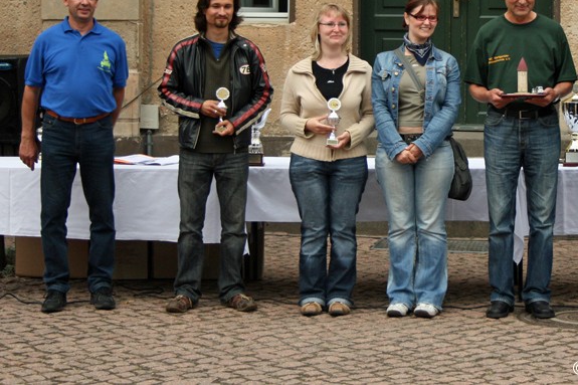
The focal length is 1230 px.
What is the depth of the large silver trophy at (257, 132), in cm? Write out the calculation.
Edges: (265, 109), (258, 166)
True span ≈ 36.1 cm
Span in the image = √((265 - 258)² + (166 - 109)²) = 57 px
Distance from the camera = focal length × true span / span in the image = 1230 × 36.1 / 57 = 779.0 cm
